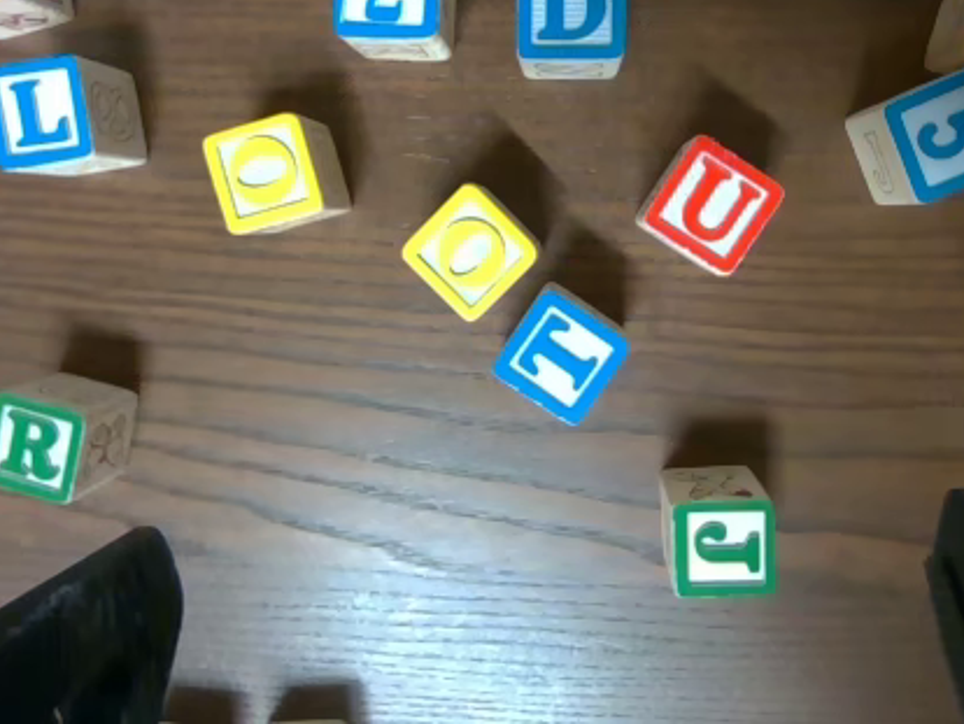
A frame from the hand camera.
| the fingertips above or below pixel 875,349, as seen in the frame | below |
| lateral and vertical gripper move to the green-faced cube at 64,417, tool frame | left by 0.14 meters and down by 0.06 meters |
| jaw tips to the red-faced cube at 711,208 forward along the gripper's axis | 0.13 meters |
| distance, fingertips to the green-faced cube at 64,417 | 0.20 meters |
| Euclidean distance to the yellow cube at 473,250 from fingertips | 0.13 meters |
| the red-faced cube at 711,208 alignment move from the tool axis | right by 0.05 meters and up by 0.01 meters |
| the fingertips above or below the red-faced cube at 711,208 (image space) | below |
